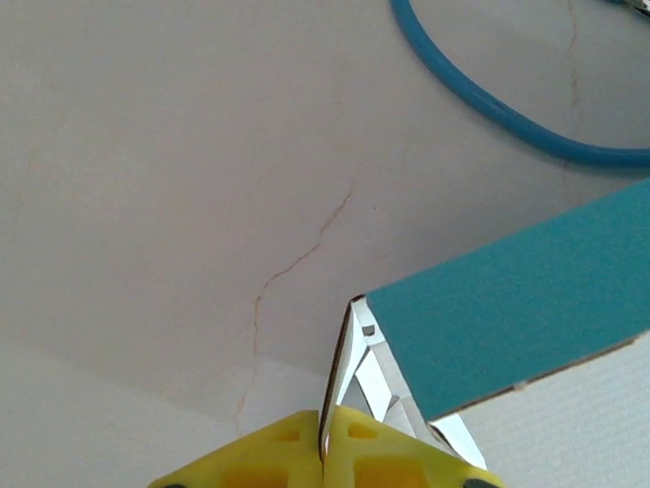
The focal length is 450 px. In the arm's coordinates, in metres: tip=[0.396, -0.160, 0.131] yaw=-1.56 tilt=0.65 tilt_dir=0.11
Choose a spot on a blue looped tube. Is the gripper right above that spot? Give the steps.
Blue looped tube: at (567, 149)
Where the gripper would land: (342, 394)
Gap right in the picture ≈ 0.108 m
Gap up in the picture ≈ 0.112 m
Picture right, in the arm's axes = (cos(yaw), sin(yaw)) = (cos(-1.56), sin(-1.56)) = (0.011, -1.000)
Picture up, in the arm's axes = (-sin(yaw), cos(yaw)) = (1.000, 0.011)
Move = gap right · picture right + gap up · picture up = 0.108 · (0.011, -1.000) + 0.112 · (1.000, 0.011) = (0.113, -0.107) m
Goal = tip + move = (0.396, -0.160) + (0.113, -0.107) = (0.509, -0.267) m
Length of the move = √(0.113² + (-0.107)²) = 0.156 m
Lined up (within 0.02 m)? 0.156 ≥ 0.02, so no
